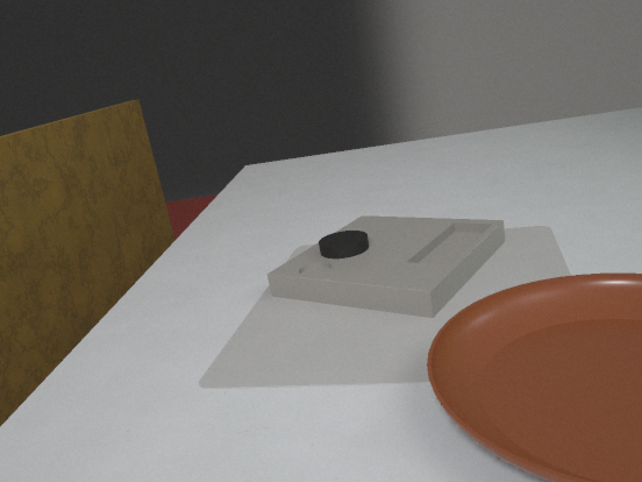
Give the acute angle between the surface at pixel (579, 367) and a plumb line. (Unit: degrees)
Approximately 90 deg
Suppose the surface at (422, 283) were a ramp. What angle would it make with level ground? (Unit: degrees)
Approximately 0 deg
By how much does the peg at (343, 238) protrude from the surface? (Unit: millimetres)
Approximately 12 mm
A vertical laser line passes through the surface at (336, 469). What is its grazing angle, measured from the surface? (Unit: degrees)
Approximately 90 deg
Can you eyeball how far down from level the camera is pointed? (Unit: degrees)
Approximately 18 deg
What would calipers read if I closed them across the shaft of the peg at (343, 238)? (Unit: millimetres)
Approximately 51 mm
